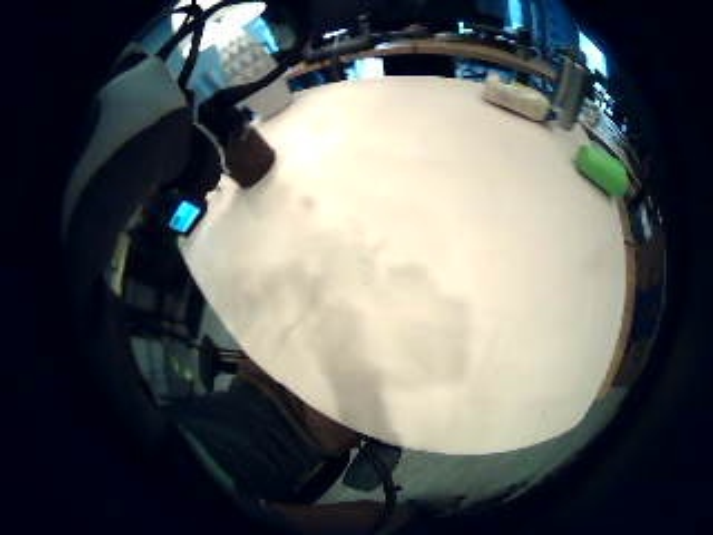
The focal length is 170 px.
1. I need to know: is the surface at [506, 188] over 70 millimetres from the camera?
Yes.
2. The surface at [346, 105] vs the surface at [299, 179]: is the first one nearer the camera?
No.
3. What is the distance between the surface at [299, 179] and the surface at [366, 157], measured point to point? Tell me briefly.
Roughly 118 millimetres.
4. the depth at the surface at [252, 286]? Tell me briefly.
216 millimetres from the camera.
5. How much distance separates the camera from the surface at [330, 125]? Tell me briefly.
I'd say 320 millimetres.
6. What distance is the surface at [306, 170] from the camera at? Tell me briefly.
276 millimetres or so.
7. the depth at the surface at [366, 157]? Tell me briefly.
About 242 millimetres from the camera.
